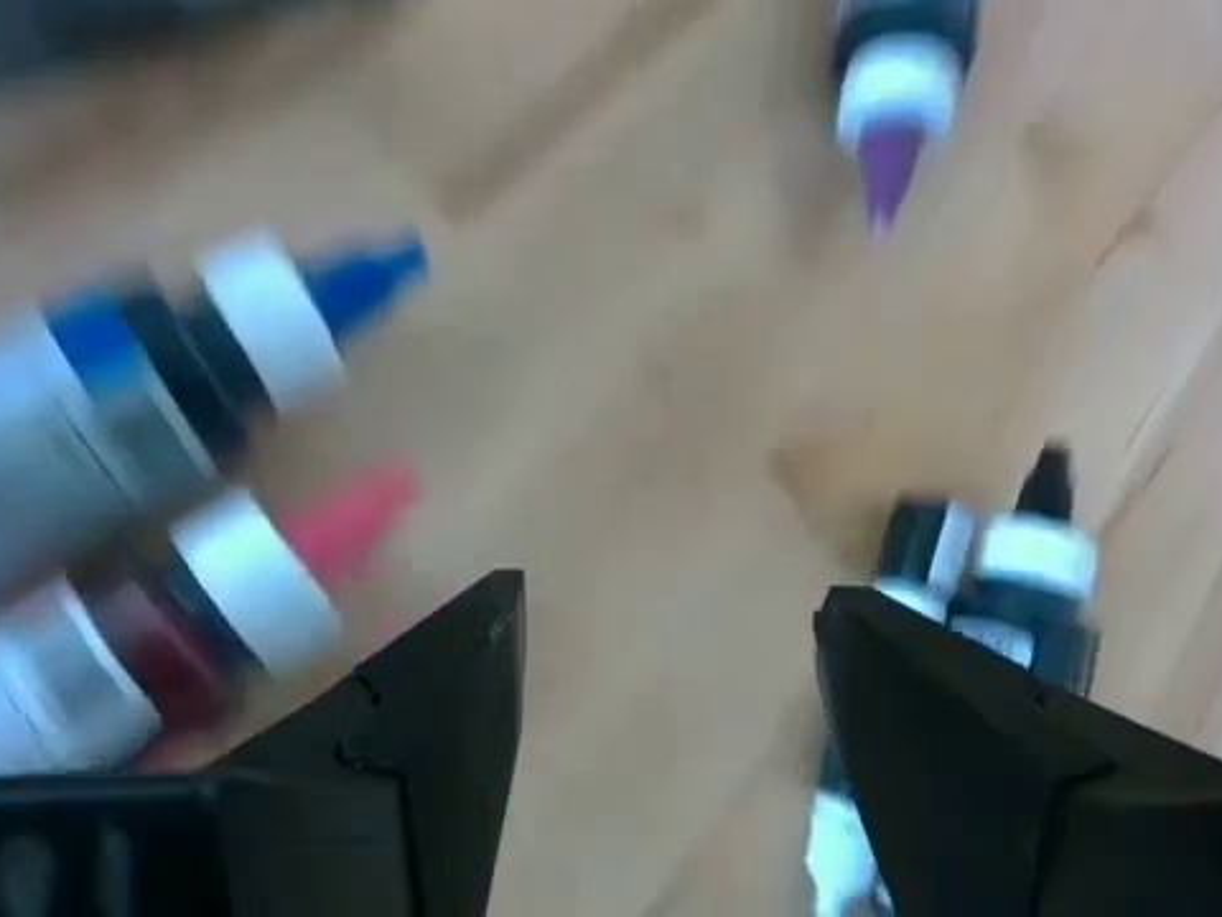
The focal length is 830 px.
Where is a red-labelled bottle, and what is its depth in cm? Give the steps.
Position in the image: (118, 663)
Opposite edges: (74, 584), (154, 741)
Apparent size = √((154 − 74)² + (741 − 584)²) = 176 px
Physical size ≈ 2.7 cm
Depth = focal length × physical size ÷ apparent size = 830 × 2.7 ÷ 176 = 12.7 cm
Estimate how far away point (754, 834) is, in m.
0.18
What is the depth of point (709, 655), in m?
0.19
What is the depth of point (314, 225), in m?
0.17
